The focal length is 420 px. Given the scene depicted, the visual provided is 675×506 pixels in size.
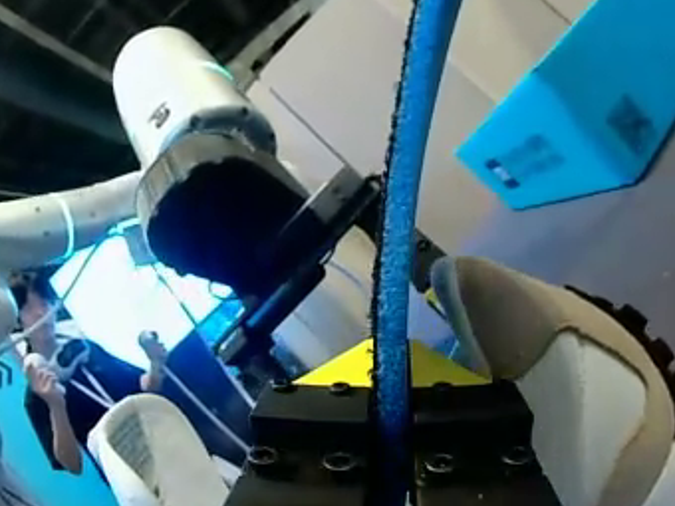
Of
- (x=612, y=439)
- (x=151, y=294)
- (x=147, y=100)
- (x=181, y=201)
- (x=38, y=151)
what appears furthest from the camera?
(x=38, y=151)

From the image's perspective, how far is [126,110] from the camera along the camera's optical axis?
11.98 inches

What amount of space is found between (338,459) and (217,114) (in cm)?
23.0

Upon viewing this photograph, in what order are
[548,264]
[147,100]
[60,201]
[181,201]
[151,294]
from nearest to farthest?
[181,201], [147,100], [548,264], [60,201], [151,294]

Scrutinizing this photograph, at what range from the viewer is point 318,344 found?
215.6 centimetres

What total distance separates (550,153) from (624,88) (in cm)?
11.3

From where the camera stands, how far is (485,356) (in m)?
0.10

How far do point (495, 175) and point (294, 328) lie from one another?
5.650ft

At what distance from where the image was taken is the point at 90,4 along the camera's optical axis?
3.35 m

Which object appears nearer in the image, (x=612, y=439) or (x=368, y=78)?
(x=612, y=439)

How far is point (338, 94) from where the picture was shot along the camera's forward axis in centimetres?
187.7

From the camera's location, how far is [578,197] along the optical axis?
0.41m

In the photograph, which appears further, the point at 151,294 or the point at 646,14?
the point at 151,294

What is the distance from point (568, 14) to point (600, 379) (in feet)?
7.77

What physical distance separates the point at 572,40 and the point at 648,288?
0.23 meters

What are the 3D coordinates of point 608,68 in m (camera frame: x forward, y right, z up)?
(0.291, 0.243, 0.161)

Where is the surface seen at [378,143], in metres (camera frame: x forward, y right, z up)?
(1.869, 0.184, 0.500)

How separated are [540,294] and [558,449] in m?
0.04

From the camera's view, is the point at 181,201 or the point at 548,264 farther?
the point at 548,264

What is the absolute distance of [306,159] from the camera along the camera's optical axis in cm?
200.3

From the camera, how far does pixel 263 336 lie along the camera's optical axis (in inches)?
9.12

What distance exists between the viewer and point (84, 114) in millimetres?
4359

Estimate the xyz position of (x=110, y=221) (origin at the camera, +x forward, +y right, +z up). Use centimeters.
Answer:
(61.9, -37.8, 3.8)
